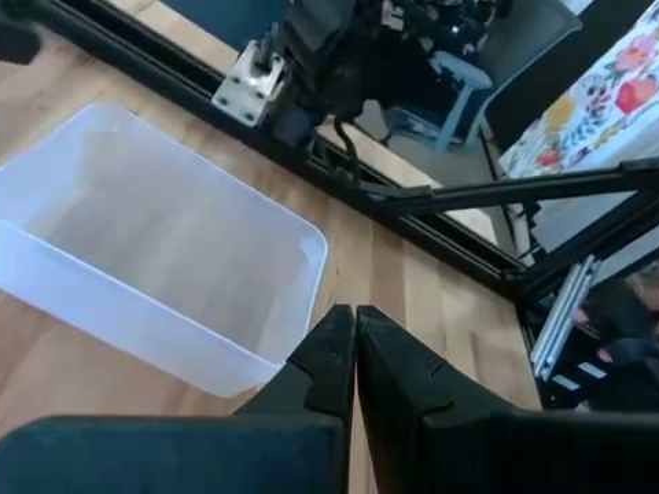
Depth reading at pixel (192, 232)? Answer in a sentence.

Its depth is about 0.35 m.

Between pixel (512, 95) and pixel (452, 316), which is at greater depth? Tell me briefly.

Pixel (512, 95).

What's the camera depth reading for pixel (505, 151)? Tell me briefly.

Maybe 3.62 m.

So how far away from us is pixel (542, 183) in this picture? Tell me briefly.

Depth: 0.47 m.

the depth at pixel (62, 228)? Tell me briefly.

0.29 m or so.

Please estimate how far pixel (542, 183) lies from pixel (452, 316). Tell me briefly.

approx 0.17 m

How far is pixel (62, 228) to pixel (512, 95)? Answer in a sentence.

I'd say 4.07 m.

Based on this photo, what's the distance between pixel (192, 232) and pixel (278, 251)? Tell me briefly.

approx 0.07 m

